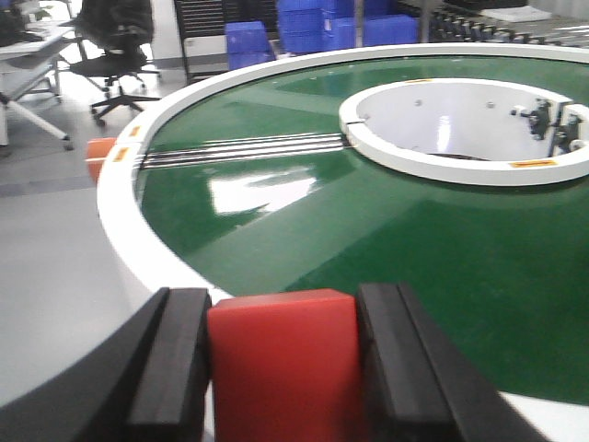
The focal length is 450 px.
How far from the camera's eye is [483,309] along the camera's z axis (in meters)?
0.57

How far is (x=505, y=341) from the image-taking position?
20.63 inches

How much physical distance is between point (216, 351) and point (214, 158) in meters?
0.96

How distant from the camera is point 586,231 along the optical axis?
0.70 meters

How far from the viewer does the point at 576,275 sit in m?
0.62

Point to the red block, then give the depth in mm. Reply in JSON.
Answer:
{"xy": [282, 367], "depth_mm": 108}

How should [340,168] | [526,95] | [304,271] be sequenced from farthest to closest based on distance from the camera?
[526,95]
[340,168]
[304,271]

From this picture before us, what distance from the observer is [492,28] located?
7.995 feet

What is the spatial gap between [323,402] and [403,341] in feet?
0.09

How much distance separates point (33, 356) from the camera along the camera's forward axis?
5.330 ft

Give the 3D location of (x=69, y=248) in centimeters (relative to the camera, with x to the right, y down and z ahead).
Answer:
(-103.7, 22.7, 221.8)

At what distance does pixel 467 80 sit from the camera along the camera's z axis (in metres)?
1.35

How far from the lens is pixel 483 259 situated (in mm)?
659

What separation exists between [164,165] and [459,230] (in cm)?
64.2

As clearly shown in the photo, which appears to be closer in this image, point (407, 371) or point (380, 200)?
point (407, 371)

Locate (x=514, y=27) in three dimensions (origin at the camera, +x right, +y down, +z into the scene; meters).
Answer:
(1.213, -0.915, 2.400)

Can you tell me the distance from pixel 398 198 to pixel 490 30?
6.682ft

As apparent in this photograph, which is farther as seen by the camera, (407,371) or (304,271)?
(304,271)
